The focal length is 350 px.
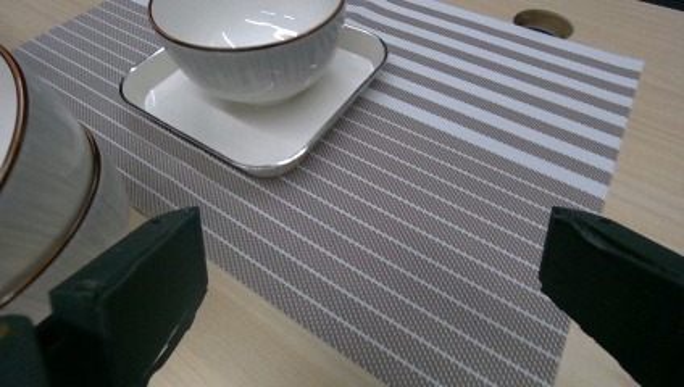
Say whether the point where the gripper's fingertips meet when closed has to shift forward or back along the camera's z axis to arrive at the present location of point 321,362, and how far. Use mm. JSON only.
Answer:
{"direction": "forward", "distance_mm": 47}

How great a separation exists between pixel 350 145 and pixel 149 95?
0.506 feet

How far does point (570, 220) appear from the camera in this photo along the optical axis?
0.252 feet

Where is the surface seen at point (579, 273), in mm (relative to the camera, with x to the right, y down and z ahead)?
(52, 17, 75)

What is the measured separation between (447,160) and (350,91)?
3.44 inches

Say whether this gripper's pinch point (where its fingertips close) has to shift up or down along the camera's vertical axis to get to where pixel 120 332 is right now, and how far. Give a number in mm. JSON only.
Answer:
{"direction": "down", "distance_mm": 17}

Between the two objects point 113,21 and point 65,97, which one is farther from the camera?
point 113,21

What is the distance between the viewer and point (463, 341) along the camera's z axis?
0.16 m

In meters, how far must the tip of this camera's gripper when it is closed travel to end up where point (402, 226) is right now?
0.09

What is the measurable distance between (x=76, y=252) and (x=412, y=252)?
14.8 cm

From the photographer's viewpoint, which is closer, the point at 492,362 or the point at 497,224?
the point at 492,362

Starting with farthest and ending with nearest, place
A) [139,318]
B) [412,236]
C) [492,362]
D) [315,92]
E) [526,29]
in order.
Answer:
[526,29]
[315,92]
[412,236]
[492,362]
[139,318]

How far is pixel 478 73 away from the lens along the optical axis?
0.27 metres

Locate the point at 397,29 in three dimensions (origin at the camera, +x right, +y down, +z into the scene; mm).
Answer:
(48, -141, 301)

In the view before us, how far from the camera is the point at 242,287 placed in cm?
17.9

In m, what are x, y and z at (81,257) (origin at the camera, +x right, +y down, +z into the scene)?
(-0.098, 0.024, 0.132)

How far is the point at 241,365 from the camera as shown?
6.27 inches

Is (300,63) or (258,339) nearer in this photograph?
(258,339)

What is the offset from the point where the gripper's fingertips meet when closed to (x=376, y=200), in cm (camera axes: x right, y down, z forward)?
(1.2, -0.2, 9.3)

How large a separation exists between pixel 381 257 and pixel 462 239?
0.150ft

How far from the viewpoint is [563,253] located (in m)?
0.08

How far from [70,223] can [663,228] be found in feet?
0.93

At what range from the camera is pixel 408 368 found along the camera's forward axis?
0.16 m

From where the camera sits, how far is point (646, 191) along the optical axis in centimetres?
20.6

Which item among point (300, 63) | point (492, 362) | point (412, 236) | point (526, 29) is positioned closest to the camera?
point (492, 362)

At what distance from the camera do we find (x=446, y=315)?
169mm

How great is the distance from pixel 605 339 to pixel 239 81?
0.671ft
